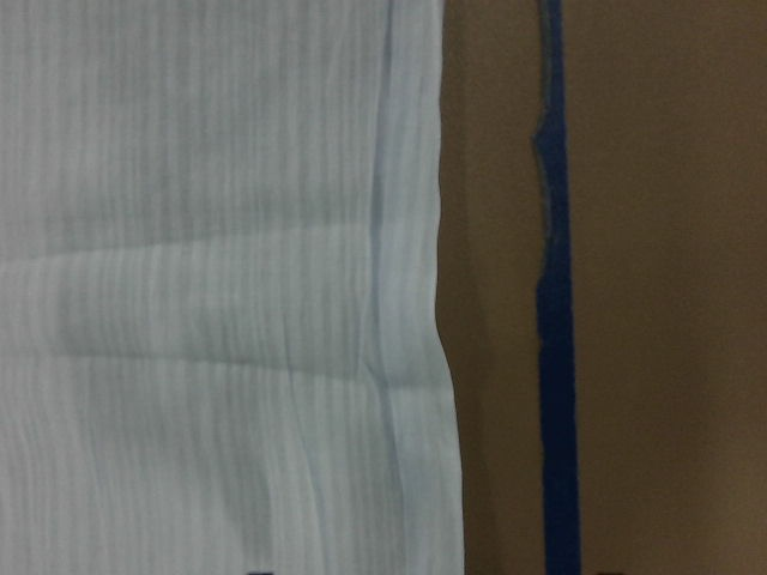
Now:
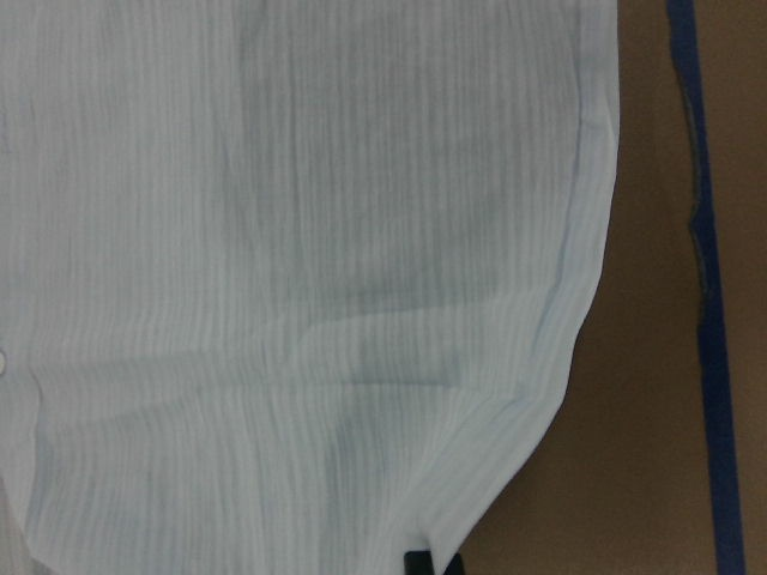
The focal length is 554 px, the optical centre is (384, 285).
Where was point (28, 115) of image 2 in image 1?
out of view
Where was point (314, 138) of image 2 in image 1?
out of view
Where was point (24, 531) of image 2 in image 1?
out of view
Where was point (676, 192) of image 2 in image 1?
[522, 91]
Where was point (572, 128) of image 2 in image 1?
out of view
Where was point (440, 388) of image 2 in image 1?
[182, 364]
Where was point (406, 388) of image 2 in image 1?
[132, 364]
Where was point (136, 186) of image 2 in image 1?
out of view
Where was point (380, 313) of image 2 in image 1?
[96, 249]
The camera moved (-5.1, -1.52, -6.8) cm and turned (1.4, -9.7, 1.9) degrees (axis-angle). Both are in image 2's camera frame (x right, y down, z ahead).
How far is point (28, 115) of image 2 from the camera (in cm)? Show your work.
In image 1: out of view, so can't triangulate
Depth ~ 26.9 cm
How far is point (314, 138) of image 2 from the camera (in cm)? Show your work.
In image 1: out of view, so can't triangulate
Depth ~ 23.9 cm
